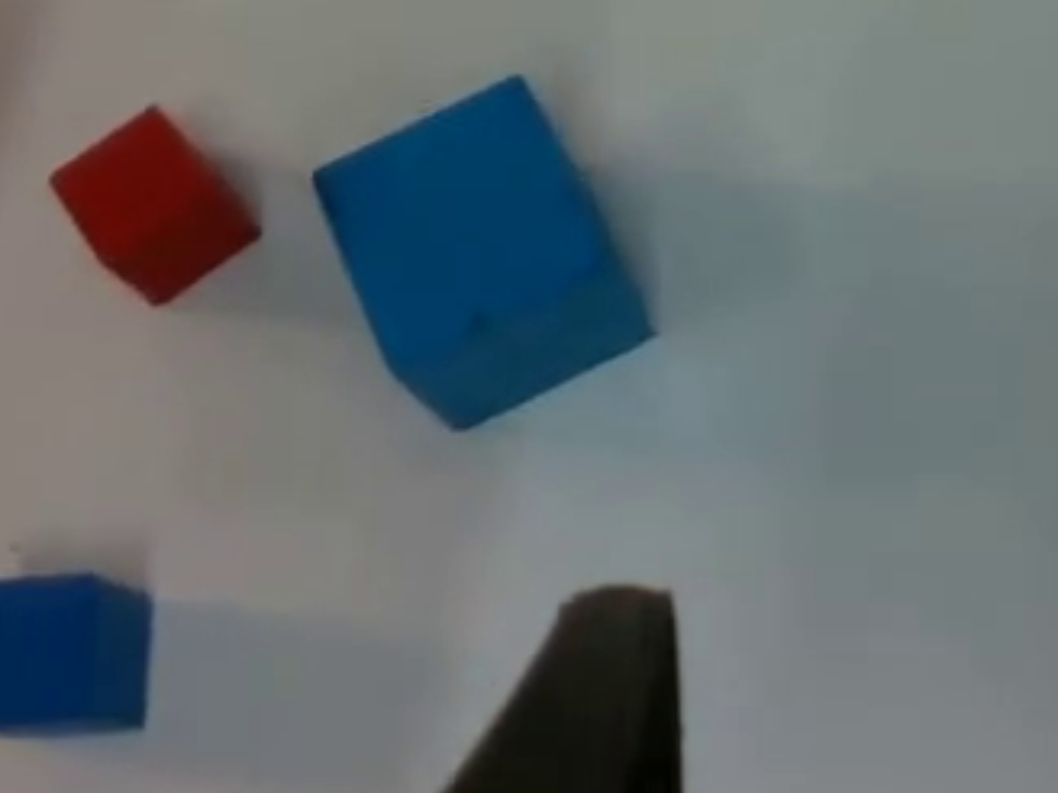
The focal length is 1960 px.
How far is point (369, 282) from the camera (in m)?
0.399
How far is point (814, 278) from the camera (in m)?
0.439
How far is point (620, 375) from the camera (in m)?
0.436
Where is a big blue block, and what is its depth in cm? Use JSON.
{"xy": [479, 249], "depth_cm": 39.9}
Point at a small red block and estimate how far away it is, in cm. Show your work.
Position in the image: (153, 204)
Edges: (106, 137), (206, 276)
Size in pixels = sqrt((206 - 106)**2 + (276 - 137)**2) = 171 px
Actual size ~ 3.8 cm
Depth = focal length * actual size / size in pixels = 1960 * 3.8 / 171 = 43.6 cm
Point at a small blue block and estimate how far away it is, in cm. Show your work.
Position in the image: (49, 652)
Edges: (51, 575), (51, 736)
Size in pixels = 736 - 575 = 161 px
Actual size ~ 3.2 cm
Depth = focal length * actual size / size in pixels = 1960 * 3.2 / 161 = 39.0 cm
